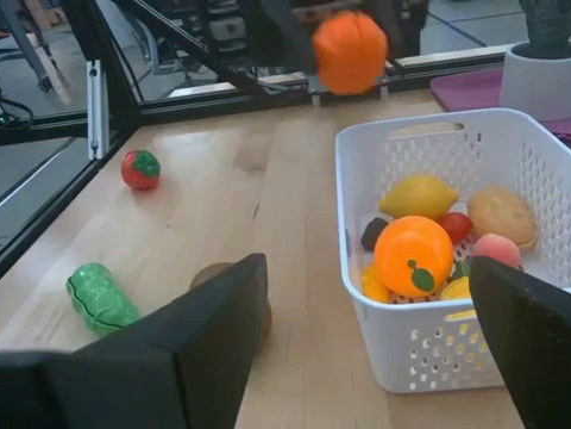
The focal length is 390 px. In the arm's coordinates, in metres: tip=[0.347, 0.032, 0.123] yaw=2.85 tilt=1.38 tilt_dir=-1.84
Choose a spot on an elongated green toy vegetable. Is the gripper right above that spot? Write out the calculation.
Elongated green toy vegetable: pixel (106, 309)
Spot straight below the gripper: below the picture
Gap right in the picture ≈ -0.185 m
Gap up in the picture ≈ 0.107 m
Picture right, in the arm's axes = (cos(yaw), sin(yaw)) = (cos(2.85), sin(2.85)) = (-0.958, 0.287)
Picture up, in the arm's axes = (-sin(yaw), cos(yaw)) = (-0.287, -0.958)
Move = gap right × picture right + gap up × picture up = -0.185 × (-0.958, 0.287) + 0.107 × (-0.287, -0.958) = (0.147, -0.156) m
Target = tip + move = (0.347, 0.032) + (0.147, -0.156) = (0.494, -0.124) m
Distance to move = √(0.147² + (-0.156)²) = 0.214 m
Lined up (within 0.02 m)? 0.214 ≥ 0.02, so no
